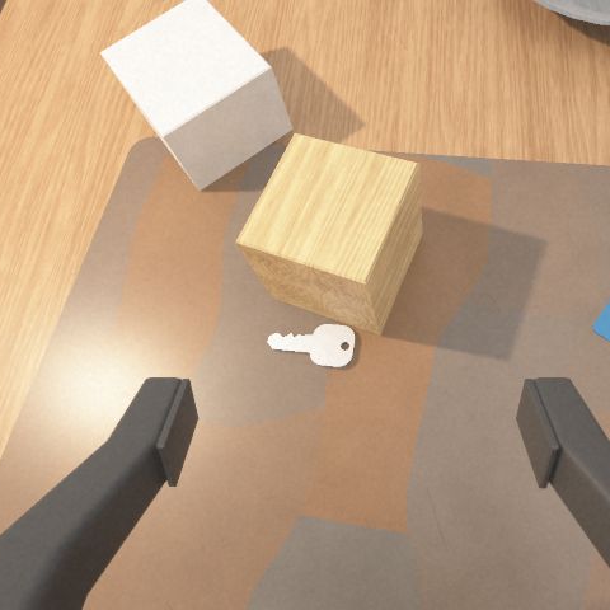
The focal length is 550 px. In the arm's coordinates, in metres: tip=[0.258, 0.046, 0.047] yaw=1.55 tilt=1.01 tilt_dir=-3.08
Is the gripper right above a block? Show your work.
Block: pixel (336, 230)
Where the gripper would land if lowered straight down: (391, 461)
Gap right in the picture ≈ -0.015 m
Gap up in the picture ≈ 0.078 m
Picture right, in the arm's axes = (cos(yaw), sin(yaw)) = (cos(1.55), sin(1.55)) = (0.021, 1.000)
Picture up, in the arm's axes = (-sin(yaw), cos(yaw)) = (-1.000, 0.021)
Move = gap right × picture right + gap up × picture up = -0.015 × (0.021, 1.000) + 0.078 × (-1.000, 0.021) = (-0.078, -0.013) m
New position = tip + move = (0.258, 0.046) + (-0.078, -0.013) = (0.180, 0.033) m
Distance to move = √((-0.078)² + (-0.013)²) = 0.079 m
Lined up (within 0.02 m)? 0.079 ≥ 0.02, so no
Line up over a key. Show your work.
Key: pixel (320, 345)
Where the gripper would land if lowered straight down: (391, 461)
Gap right in the picture ≈ -0.030 m
Gap up in the picture ≈ 0.051 m
Picture right, in the arm's axes = (cos(yaw), sin(yaw)) = (cos(1.55), sin(1.55)) = (0.021, 1.000)
Picture up, in the arm's axes = (-sin(yaw), cos(yaw)) = (-1.000, 0.021)
Move = gap right × picture right + gap up × picture up = -0.030 × (0.021, 1.000) + 0.051 × (-1.000, 0.021) = (-0.052, -0.029) m
New position = tip + move = (0.258, 0.046) + (-0.052, -0.029) = (0.206, 0.017) m
Distance to move = √((-0.052)² + (-0.029)²) = 0.060 m
Lined up before moving (within 0.02 m)? 0.060 ≥ 0.02, so no
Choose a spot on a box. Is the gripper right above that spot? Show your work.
Box: pixel (201, 89)
Where the gripper would land if lowered straight down: (391, 461)
Gap right in the picture ≈ -0.084 m
Gap up in the picture ≈ 0.168 m
Picture right, in the arm's axes = (cos(yaw), sin(yaw)) = (cos(1.55), sin(1.55)) = (0.021, 1.000)
Picture up, in the arm's axes = (-sin(yaw), cos(yaw)) = (-1.000, 0.021)
Move = gap right × picture right + gap up × picture up = -0.084 × (0.021, 1.000) + 0.168 × (-1.000, 0.021) = (-0.170, -0.080) m
New position = tip + move = (0.258, 0.046) + (-0.170, -0.080) = (0.088, -0.034) m
Distance to move = √((-0.170)² + (-0.080)²) = 0.188 m
Lined up (within 0.02 m)? 0.188 ≥ 0.02, so no
